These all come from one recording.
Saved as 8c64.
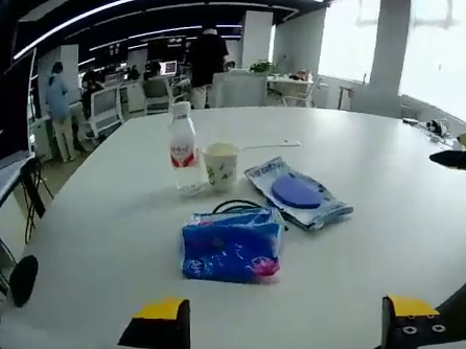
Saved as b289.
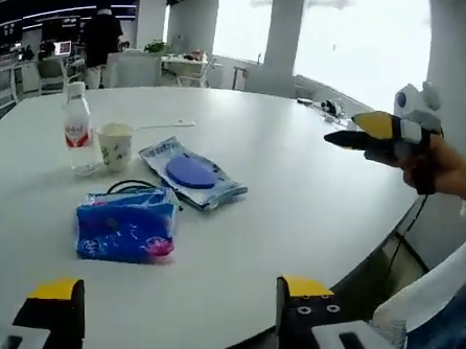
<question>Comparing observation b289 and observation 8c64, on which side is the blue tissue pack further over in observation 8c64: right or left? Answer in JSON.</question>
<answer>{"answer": "right"}</answer>
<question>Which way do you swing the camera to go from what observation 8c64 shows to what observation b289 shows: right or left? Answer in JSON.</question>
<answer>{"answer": "right"}</answer>
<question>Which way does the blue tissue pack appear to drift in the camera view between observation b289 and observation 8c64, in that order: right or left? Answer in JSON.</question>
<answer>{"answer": "right"}</answer>
